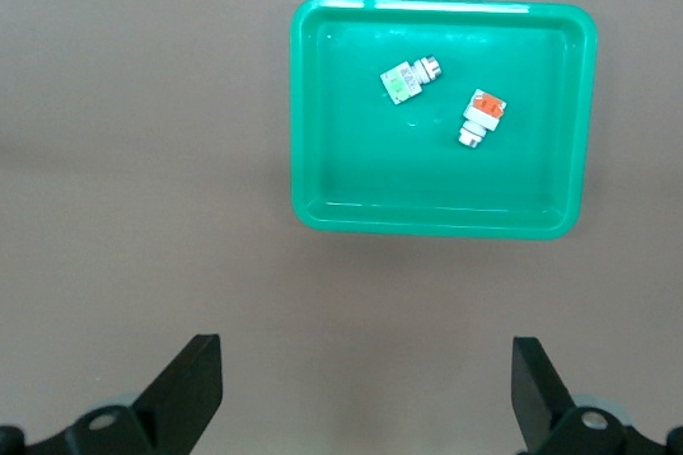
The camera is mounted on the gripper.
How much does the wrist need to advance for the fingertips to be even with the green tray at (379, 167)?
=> 42.7 centimetres
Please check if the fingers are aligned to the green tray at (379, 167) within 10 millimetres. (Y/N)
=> N
